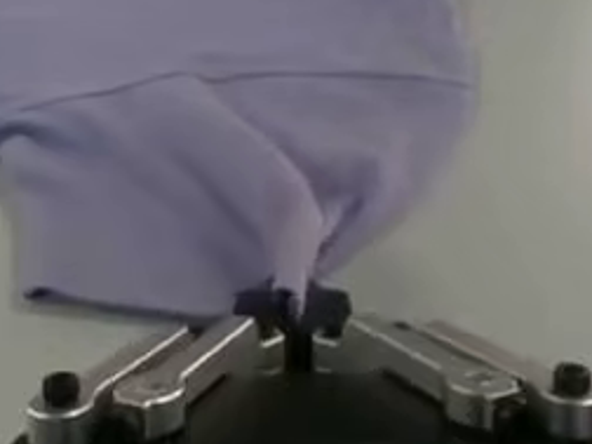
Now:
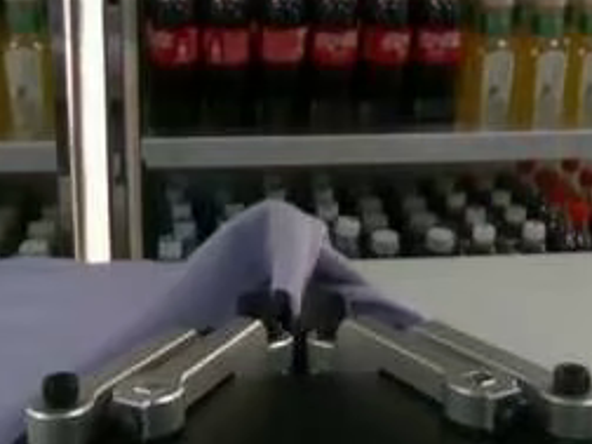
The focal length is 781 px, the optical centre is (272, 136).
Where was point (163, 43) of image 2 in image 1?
out of view
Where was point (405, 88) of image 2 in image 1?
out of view
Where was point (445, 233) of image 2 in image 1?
out of view
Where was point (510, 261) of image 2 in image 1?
out of view
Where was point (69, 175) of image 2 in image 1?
out of view
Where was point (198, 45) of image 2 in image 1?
out of view
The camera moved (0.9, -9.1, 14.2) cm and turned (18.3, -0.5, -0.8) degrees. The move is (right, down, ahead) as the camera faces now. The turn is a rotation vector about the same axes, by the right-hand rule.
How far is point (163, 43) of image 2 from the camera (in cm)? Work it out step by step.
Same point in image 1: out of view, so can't triangulate
Depth ~ 99.3 cm
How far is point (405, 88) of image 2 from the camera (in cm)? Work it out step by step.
Same point in image 1: out of view, so can't triangulate
Depth ~ 106.3 cm
